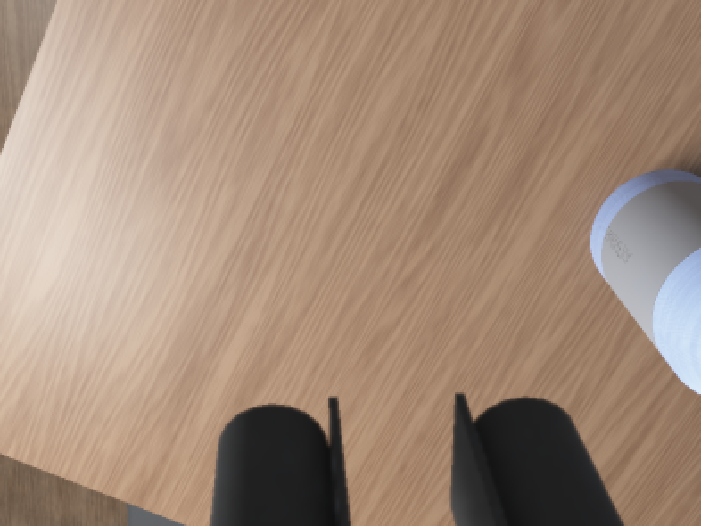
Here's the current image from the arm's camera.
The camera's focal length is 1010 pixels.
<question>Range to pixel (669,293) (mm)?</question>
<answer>332</answer>
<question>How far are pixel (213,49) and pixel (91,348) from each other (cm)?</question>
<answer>13.6</answer>
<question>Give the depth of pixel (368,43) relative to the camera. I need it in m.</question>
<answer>0.376</answer>
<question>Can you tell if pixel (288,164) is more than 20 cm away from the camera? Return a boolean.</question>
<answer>true</answer>
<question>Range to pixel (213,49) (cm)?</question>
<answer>37.3</answer>
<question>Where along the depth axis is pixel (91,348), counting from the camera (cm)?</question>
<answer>41.6</answer>
